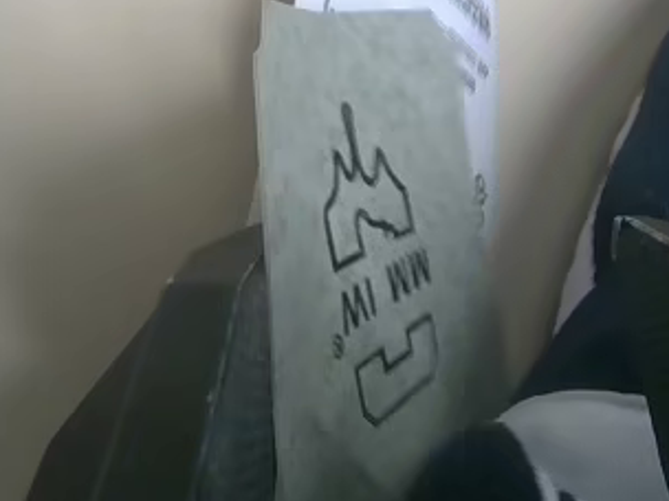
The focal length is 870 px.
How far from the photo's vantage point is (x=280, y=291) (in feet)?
0.301

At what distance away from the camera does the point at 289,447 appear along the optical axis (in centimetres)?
8.9

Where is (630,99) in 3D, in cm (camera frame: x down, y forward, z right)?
(-3.6, 20.1, 7.0)

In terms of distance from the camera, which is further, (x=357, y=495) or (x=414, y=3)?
(x=414, y=3)

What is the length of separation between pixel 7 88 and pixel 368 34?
0.151ft

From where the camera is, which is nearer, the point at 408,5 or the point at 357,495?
the point at 357,495

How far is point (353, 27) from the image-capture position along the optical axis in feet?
0.368

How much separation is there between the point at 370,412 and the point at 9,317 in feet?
0.136

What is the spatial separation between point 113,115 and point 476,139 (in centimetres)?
6.7

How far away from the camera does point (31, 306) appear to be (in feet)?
0.322

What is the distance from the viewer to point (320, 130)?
0.101m

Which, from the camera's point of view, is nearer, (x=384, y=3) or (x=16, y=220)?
(x=16, y=220)

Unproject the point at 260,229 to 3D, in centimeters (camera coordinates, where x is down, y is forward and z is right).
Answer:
(-0.2, 9.7, -0.8)

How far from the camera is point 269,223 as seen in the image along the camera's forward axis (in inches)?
3.70

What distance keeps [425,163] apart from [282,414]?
4.4 cm

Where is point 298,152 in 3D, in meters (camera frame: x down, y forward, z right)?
(-0.011, 0.097, -0.004)

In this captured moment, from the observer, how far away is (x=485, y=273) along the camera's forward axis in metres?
0.128

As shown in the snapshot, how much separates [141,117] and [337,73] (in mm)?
27

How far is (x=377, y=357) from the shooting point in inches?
4.03

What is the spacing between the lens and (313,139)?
10.0cm
